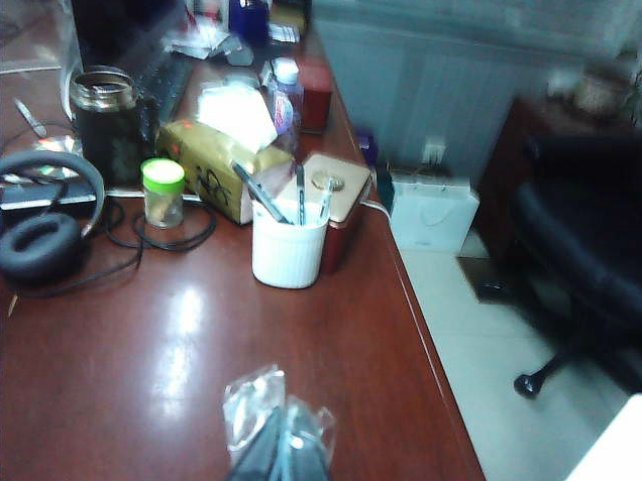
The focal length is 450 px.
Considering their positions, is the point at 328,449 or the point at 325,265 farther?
the point at 325,265

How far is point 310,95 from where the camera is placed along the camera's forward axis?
0.875m

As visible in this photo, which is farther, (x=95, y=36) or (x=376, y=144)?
(x=376, y=144)

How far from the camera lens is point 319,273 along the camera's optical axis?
604mm

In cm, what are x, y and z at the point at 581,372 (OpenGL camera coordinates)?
(86.8, -44.0, -151.1)

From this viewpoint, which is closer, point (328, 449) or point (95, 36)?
point (328, 449)

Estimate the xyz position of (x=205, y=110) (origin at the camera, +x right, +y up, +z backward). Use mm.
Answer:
(-177, 200, -706)

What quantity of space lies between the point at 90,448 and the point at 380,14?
1.460m

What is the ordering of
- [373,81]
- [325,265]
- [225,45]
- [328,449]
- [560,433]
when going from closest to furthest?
[328,449] → [325,265] → [225,45] → [560,433] → [373,81]

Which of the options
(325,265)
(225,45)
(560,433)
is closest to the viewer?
(325,265)

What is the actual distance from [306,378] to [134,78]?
2.131 feet

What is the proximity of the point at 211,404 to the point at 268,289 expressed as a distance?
0.165 metres

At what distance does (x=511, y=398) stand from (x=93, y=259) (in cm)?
130.2

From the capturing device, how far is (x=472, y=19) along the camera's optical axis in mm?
1507

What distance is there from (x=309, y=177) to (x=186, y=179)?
7.96 inches

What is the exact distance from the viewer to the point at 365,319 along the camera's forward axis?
21.78 inches

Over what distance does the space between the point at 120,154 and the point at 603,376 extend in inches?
62.87

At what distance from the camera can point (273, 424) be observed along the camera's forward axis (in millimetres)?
104

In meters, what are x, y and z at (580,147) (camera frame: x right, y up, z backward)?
(0.750, 0.268, -1.313)

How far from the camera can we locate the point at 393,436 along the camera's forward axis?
439 millimetres

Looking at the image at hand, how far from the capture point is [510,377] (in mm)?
1469

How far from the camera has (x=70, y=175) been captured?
0.640m

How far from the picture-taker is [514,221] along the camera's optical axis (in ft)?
4.439
